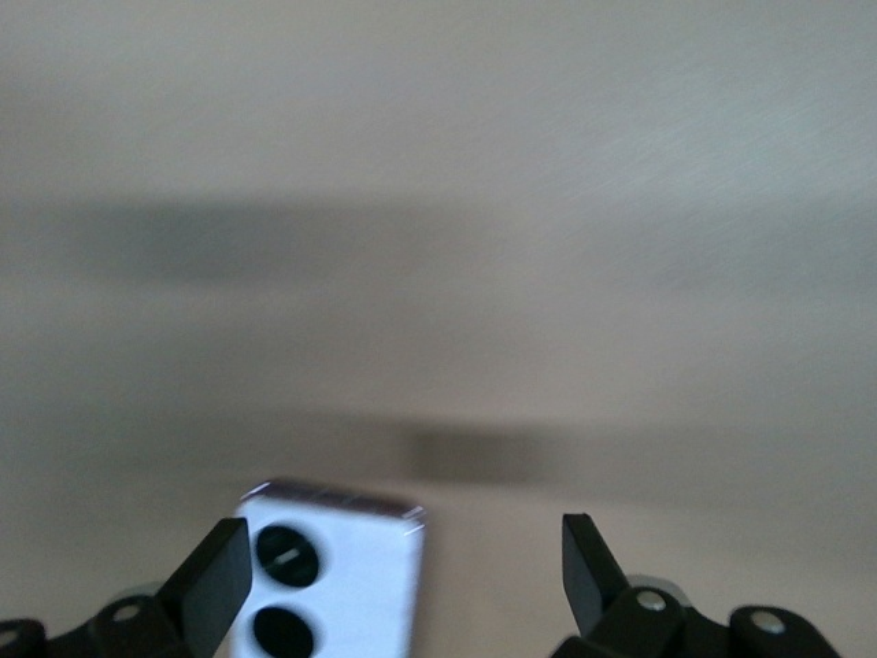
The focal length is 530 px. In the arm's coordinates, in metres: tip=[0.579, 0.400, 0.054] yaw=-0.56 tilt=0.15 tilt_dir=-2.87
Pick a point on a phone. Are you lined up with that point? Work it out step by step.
Phone: at (336, 554)
Spot straight below the gripper: (428, 443)
Offset right in the picture: about -0.036 m
Offset up in the picture: about -0.040 m
Picture right, in the arm's axes = (cos(yaw), sin(yaw)) = (cos(-0.56), sin(-0.56)) = (0.847, -0.531)
Picture up, in the arm's axes = (-sin(yaw), cos(yaw)) = (0.531, 0.847)
Move = offset right * picture right + offset up * picture up = -0.036 * (0.847, -0.531) + (-0.040) * (0.531, 0.847) = (-0.052, -0.015) m
Target = tip + move = (0.579, 0.400) + (-0.052, -0.015) = (0.527, 0.385) m
Distance to move = sqrt((-0.052)^2 + (-0.015)^2) = 0.054 m
Lined up (within 0.02 m)? 0.054 >= 0.02, so no
